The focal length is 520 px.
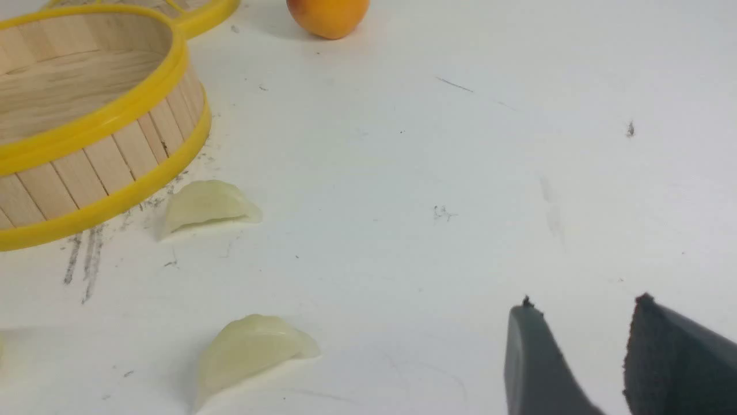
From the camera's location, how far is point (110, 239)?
326 mm

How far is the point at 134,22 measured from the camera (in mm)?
430

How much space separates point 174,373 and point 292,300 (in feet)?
0.218

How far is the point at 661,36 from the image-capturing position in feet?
1.480

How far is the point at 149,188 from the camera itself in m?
0.352

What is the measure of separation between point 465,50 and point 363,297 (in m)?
0.280

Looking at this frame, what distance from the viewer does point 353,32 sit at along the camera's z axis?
50.8cm

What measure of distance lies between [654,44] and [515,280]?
0.292 meters

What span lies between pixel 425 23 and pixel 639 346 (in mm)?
457

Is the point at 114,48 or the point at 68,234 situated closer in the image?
the point at 68,234

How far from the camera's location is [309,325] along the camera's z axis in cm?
26.8

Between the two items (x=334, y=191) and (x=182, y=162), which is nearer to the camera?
(x=334, y=191)

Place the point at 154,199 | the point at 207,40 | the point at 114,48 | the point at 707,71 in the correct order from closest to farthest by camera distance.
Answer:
the point at 154,199
the point at 707,71
the point at 114,48
the point at 207,40

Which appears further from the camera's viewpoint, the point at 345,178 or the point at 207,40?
the point at 207,40

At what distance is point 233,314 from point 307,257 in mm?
52

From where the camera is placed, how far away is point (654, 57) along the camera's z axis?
427 mm

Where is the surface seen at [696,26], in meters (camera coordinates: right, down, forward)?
(0.277, -0.166, 0.458)

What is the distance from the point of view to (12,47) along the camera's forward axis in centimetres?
43.7

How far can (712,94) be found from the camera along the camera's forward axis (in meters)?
0.383

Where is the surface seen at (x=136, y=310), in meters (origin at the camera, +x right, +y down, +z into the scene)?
(-0.131, 0.051, 0.284)

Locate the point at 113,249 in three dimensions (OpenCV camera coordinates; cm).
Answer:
(-16.2, 2.0, 32.0)

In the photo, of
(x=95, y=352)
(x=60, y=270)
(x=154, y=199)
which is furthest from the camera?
(x=154, y=199)

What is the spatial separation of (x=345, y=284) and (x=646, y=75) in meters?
0.297
